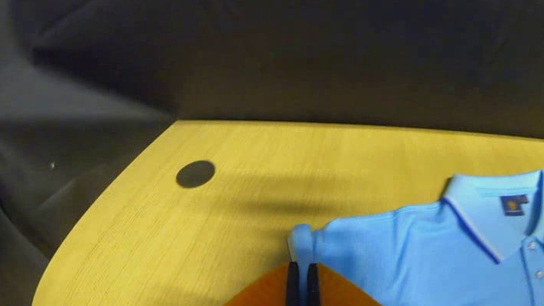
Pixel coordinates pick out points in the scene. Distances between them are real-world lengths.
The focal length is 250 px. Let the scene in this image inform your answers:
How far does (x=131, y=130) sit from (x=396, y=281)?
0.455m

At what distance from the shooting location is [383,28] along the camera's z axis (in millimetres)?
184

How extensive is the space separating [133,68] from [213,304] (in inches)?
13.43

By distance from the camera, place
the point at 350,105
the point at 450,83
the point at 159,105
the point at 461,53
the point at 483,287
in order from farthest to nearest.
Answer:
1. the point at 159,105
2. the point at 350,105
3. the point at 450,83
4. the point at 461,53
5. the point at 483,287

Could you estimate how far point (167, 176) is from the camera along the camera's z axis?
0.998 ft

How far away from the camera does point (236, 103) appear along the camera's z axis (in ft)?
1.099

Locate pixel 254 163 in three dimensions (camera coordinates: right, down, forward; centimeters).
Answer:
(-2.1, 1.4, 29.2)

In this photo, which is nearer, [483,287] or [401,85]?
[483,287]

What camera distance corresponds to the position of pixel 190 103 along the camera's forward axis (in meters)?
0.355

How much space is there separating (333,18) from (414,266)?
25.6cm

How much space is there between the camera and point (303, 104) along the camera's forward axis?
1.000ft

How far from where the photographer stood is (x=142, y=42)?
0.256 m

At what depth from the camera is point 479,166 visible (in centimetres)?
21.4

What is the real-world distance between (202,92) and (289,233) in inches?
9.36

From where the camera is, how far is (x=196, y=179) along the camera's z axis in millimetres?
289

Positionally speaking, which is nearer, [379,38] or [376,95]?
[379,38]

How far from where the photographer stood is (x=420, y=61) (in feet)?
0.657

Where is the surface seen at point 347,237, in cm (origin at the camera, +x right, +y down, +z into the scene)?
(6.3, 8.3, 19.8)

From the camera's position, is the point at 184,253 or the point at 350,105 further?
the point at 350,105

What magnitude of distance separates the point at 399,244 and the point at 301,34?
23.7cm

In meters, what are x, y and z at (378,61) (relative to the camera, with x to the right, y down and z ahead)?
(0.103, -0.106, 0.217)

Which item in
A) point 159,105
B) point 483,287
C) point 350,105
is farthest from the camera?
point 159,105

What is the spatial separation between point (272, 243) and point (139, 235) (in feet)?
0.485
